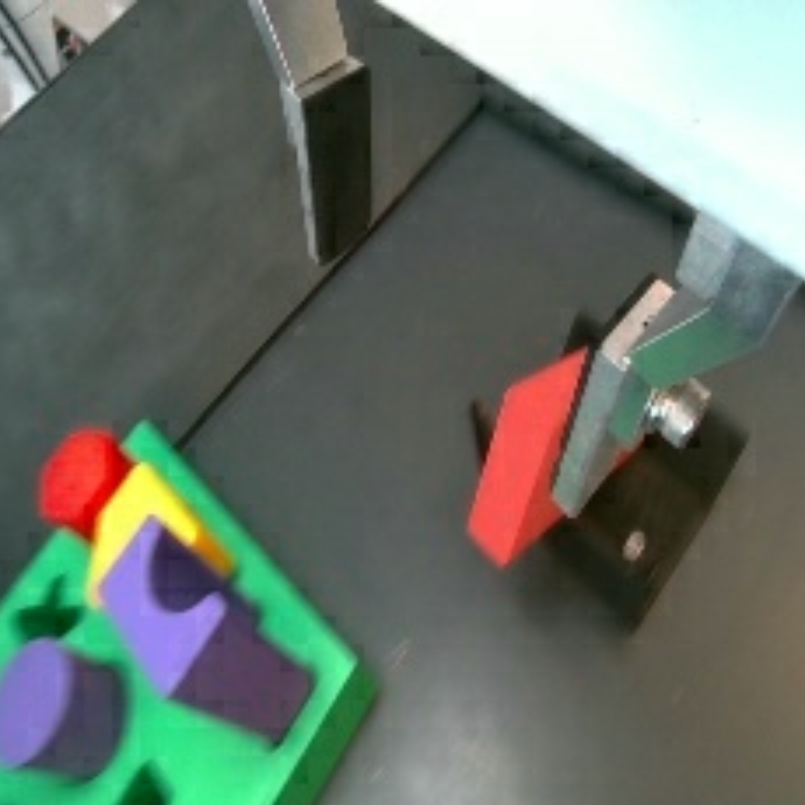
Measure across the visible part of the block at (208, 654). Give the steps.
Physical size ≈ 11.3 cm
Edges: (116, 562), (286, 733)
Size in pixels = √((286 − 116)² + (733 − 562)²) = 241 px
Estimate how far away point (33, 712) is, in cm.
28.3
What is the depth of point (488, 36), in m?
0.079
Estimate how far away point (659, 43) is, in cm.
6.7
